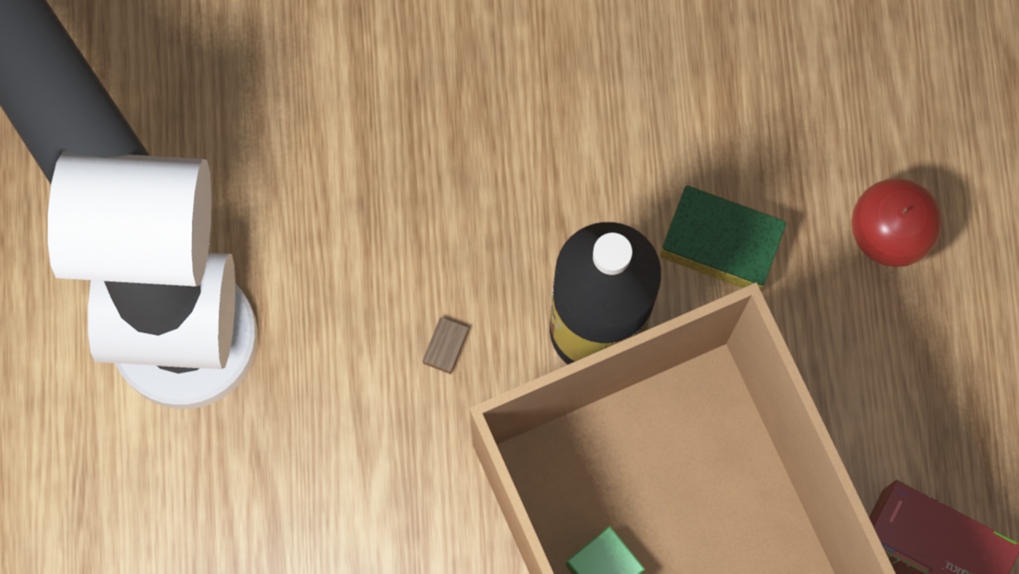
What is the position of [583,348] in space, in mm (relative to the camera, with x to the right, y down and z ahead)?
(64, 54, 1931)

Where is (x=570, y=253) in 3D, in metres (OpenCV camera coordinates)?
(0.050, -0.027, 1.808)

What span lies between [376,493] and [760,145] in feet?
1.60

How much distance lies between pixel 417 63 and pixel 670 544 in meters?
0.51

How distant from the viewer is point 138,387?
6.576 feet

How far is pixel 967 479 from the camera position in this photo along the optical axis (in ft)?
6.63

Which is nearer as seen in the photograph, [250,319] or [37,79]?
[37,79]

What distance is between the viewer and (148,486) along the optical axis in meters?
2.02

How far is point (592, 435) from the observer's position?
2027 mm

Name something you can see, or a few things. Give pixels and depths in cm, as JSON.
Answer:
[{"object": "bottle", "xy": [602, 289], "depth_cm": 178.1}]

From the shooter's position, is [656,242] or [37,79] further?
[656,242]

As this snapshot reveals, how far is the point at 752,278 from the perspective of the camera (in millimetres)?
2021

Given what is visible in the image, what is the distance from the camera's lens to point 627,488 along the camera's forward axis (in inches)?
79.39

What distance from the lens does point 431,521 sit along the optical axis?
6.603 feet

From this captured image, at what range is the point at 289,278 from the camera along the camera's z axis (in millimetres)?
2061

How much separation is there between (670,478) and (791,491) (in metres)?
0.11

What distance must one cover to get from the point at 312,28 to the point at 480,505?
19.06 inches
